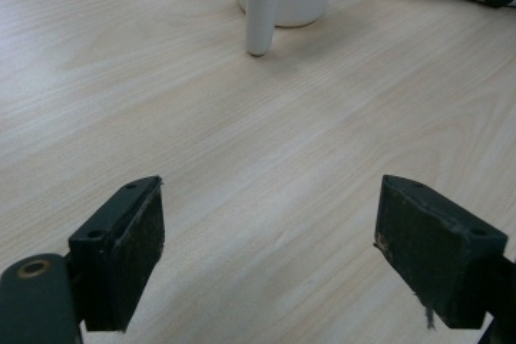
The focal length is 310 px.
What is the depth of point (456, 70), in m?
0.218
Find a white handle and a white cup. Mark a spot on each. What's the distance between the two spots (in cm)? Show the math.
White handle: at (258, 46), depth: about 20.3 cm
White cup: at (264, 15), depth: about 18.6 cm
Offset in the image plane: about 1.3 cm
Depth offset = 20.3 - 18.6 = 1.7 cm
Straight-line distance = sqrt(offset in the image plane^2 + depth offset^2) = sqrt(1.3^2 + 1.7^2) = 2.1 cm
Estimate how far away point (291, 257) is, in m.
0.136
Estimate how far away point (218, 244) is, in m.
0.137
